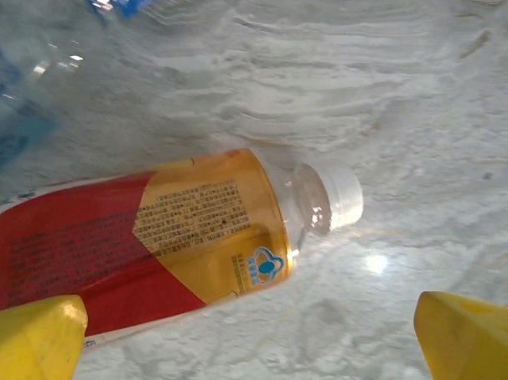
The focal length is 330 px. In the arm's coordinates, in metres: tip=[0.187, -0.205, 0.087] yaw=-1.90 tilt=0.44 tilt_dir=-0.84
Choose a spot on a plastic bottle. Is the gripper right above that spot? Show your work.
Plastic bottle: pixel (154, 244)
Going straight down, the gripper lands at: (233, 283)
Offset right in the image ≈ -0.027 m
Offset up in the image ≈ 0.016 m
Image right, in the arm's axes = (cos(yaw), sin(yaw)) = (cos(-1.90), sin(-1.90)) = (-0.323, -0.946)
Image up, in the arm's axes = (-sin(yaw), cos(yaw)) = (0.946, -0.323)
Move = offset right · image right + offset up · image up = -0.027 · (-0.323, -0.946) + 0.016 · (0.946, -0.323) = (0.024, 0.020) m
Goal = tip + move = (0.187, -0.205) + (0.024, 0.020) = (0.211, -0.185) m
Length of the move = √(0.024² + 0.020²) = 0.031 m
Lined up (within 0.02 m)? 0.031 ≥ 0.02, so no
